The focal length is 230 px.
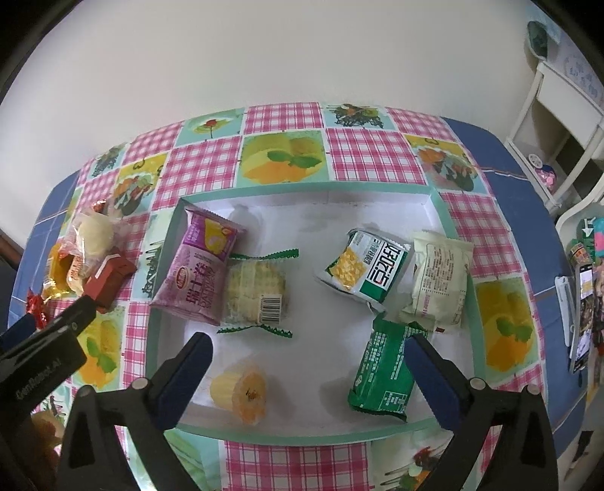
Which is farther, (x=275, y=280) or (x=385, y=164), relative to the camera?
(x=385, y=164)

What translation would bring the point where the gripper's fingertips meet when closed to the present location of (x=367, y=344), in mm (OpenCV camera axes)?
(46, 24, 39)

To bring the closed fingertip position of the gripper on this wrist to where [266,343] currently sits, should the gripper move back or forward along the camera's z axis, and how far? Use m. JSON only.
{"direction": "forward", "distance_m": 0.058}

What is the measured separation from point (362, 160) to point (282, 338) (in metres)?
0.233

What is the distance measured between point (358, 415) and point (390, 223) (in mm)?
190

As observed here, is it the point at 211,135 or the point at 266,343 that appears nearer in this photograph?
the point at 266,343

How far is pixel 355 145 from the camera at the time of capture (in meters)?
0.284

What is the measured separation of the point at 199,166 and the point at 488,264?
39.4 centimetres

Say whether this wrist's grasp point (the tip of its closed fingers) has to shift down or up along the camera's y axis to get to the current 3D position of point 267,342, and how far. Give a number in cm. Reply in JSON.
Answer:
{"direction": "down", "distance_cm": 2.8}

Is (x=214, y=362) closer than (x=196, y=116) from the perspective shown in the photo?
Yes

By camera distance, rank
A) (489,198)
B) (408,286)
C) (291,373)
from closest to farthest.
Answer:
1. (291,373)
2. (408,286)
3. (489,198)

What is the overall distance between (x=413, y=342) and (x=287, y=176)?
0.761 ft

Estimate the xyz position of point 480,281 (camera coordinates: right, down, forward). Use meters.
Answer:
(0.193, 0.017, 0.205)

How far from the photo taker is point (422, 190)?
22.8 centimetres

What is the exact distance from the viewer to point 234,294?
7.25 inches

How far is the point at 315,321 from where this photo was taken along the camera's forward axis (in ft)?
0.639

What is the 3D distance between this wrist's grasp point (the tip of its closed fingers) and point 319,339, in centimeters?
6.5

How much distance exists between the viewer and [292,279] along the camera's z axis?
0.211 metres

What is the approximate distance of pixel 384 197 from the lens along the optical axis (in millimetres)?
239

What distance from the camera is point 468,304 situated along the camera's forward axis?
6.88 inches

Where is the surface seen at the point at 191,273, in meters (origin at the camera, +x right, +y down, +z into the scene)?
(-0.093, 0.006, 0.172)

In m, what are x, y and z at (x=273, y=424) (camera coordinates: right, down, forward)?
(-0.027, 0.130, 0.158)

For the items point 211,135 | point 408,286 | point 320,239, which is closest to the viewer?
point 408,286

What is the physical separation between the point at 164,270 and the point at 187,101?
32.2 cm

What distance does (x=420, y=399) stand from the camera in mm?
160

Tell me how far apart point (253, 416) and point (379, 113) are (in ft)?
1.451

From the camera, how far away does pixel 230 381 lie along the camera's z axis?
0.474 feet
